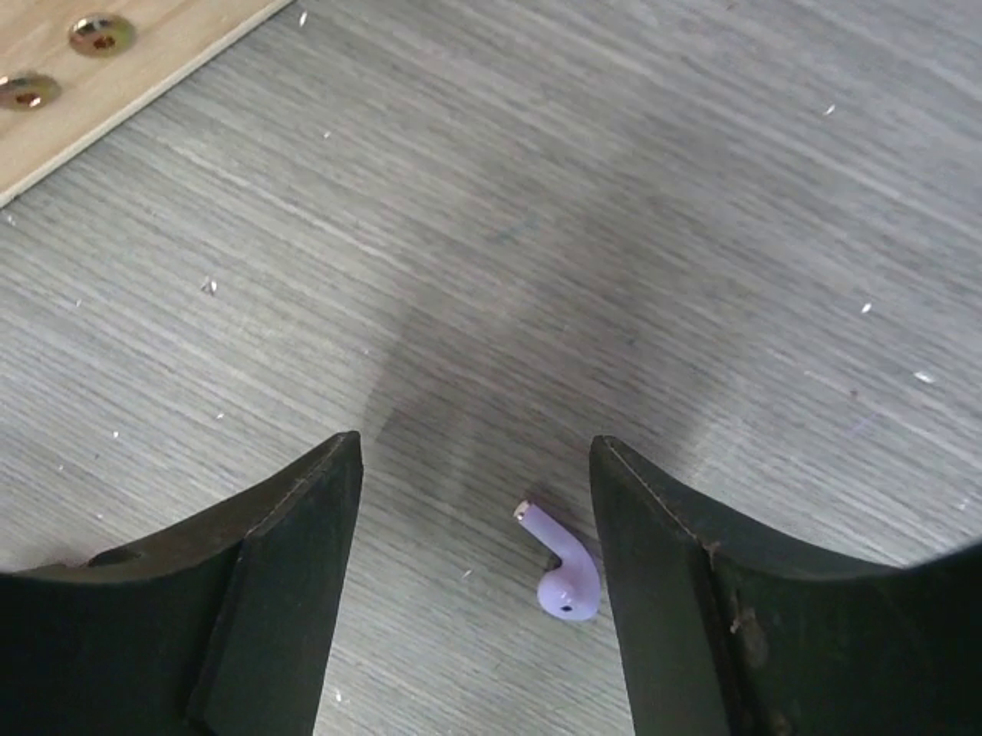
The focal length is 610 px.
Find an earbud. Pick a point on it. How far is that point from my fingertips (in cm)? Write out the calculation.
Where the fingertips would meet: pixel (473, 447), depth: about 14.9 cm
Earbud: pixel (571, 586), depth: about 15.1 cm
Forward = object depth - fingertip depth = 15.1 - 14.9 = 0.2 cm
Right of the fingertips: about 2.4 cm
Down from the fingertips: about 3.5 cm
Straight-line distance = sqrt(forward^2 + right^2 + down^2) = sqrt(0.2^2 + 2.4^2 + 3.5^2) = 4.2 cm
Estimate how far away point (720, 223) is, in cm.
14.2
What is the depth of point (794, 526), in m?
0.151
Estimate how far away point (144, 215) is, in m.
0.158
